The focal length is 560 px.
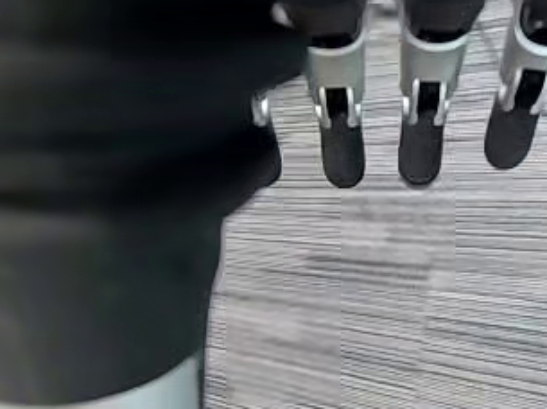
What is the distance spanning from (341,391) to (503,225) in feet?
0.999

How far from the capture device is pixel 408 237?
737mm

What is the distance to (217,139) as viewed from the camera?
0.207 feet

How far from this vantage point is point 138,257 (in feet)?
0.188

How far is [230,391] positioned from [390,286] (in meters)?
0.314

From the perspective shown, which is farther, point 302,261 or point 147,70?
point 302,261

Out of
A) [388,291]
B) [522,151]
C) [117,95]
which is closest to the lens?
[117,95]

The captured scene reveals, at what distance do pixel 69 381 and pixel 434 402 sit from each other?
2.237 feet

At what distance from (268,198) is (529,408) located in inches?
19.03

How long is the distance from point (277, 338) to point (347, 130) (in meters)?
0.698

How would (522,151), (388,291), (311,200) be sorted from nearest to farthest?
(522,151)
(388,291)
(311,200)

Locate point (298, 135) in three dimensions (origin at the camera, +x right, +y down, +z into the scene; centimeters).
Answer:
(3.8, -10.2, 88.4)

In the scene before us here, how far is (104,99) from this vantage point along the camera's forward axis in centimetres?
5.2

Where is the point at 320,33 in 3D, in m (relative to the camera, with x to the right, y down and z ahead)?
(0.009, -0.032, 0.115)

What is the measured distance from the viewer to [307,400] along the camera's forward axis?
772mm

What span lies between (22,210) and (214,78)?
0.85 inches

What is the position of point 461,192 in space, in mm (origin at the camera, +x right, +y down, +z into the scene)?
(235, -14, 707)

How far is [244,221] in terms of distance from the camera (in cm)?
91.4

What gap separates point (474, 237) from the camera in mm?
684

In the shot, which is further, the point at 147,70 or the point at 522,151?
the point at 522,151

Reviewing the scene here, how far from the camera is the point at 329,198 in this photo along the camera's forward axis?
82.6 cm

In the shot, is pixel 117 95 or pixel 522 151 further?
pixel 522 151

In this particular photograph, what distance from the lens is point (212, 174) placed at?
63 mm
